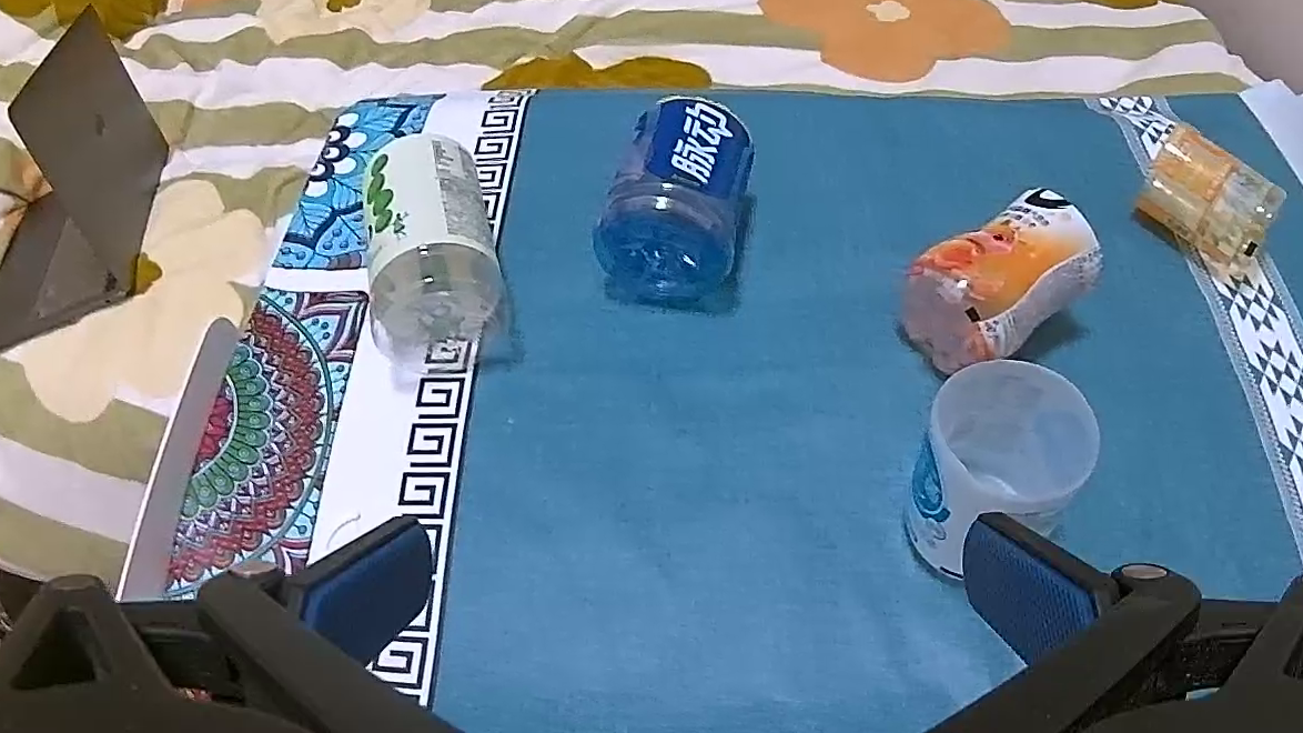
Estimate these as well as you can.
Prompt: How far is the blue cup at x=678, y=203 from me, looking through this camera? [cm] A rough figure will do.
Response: It's about 36 cm away.

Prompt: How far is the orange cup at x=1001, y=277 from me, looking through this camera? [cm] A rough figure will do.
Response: It's about 33 cm away.

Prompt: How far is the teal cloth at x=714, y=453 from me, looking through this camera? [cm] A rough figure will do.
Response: It's about 35 cm away.

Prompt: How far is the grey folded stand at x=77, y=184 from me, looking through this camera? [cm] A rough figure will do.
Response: It's about 58 cm away.

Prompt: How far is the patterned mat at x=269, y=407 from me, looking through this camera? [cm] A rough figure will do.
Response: It's about 35 cm away.

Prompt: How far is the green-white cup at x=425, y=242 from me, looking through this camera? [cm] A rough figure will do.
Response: It's about 34 cm away.

